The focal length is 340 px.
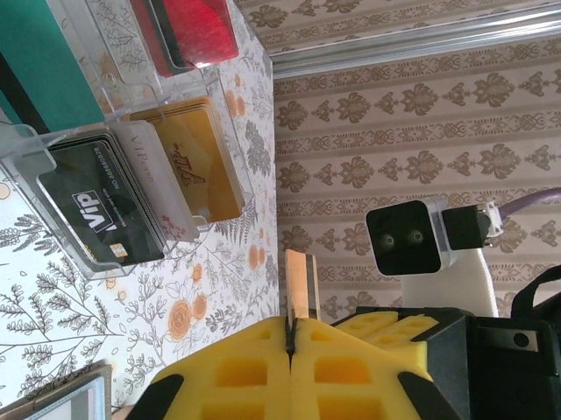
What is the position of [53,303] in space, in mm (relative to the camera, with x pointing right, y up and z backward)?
(-146, -59, -214)

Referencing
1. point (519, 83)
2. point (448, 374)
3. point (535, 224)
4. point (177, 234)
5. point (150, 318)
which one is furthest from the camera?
point (519, 83)

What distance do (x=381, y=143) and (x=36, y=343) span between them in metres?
0.656

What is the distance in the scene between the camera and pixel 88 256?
0.232 meters

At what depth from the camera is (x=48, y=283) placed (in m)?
0.212

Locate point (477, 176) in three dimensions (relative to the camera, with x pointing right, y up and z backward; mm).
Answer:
(373, 66, -653)

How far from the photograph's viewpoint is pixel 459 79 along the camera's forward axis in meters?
0.679

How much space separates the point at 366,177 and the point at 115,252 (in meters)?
0.570

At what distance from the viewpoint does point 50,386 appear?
0.210m

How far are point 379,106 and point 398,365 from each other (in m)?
0.724

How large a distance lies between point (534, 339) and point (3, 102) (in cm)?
29.2

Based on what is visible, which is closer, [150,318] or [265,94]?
[150,318]

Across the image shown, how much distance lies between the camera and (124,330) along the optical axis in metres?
0.272

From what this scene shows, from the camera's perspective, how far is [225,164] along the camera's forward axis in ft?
0.775

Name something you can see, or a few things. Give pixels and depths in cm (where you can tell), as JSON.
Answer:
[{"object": "teal card", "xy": [44, 62], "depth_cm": 17.4}, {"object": "red card", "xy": [188, 31], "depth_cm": 21.2}, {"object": "clear plastic slotted rack", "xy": [35, 154]}, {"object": "gold card", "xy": [197, 163], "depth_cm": 23.3}, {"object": "black VIP card", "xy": [96, 206], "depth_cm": 21.1}]

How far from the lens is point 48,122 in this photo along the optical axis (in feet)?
0.624

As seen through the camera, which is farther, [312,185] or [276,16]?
[312,185]

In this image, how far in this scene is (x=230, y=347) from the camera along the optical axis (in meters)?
0.073
